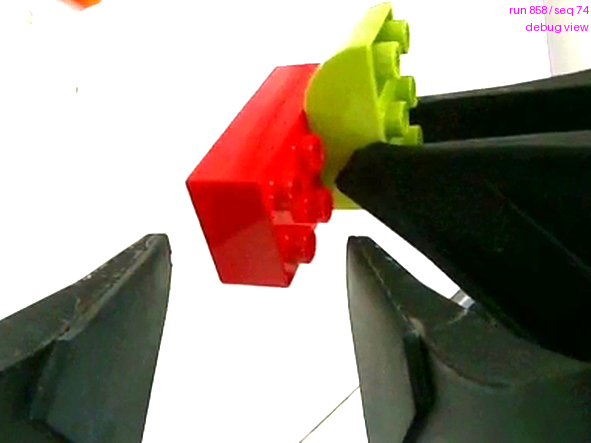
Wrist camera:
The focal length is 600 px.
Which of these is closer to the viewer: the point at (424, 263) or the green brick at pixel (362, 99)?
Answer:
It looks like the green brick at pixel (362, 99) is nearer.
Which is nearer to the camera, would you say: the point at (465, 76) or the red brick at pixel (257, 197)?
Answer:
The red brick at pixel (257, 197) is the nearer one.
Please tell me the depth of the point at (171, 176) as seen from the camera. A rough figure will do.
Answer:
It's about 235 millimeters away.
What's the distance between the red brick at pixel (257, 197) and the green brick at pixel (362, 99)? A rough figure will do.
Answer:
That's roughly 36 millimeters.
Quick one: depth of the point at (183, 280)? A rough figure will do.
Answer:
I'd estimate 241 millimeters.
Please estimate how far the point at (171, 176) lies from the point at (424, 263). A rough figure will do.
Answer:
Somewhere around 222 millimeters.
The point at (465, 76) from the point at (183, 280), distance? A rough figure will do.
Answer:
approx 308 millimeters
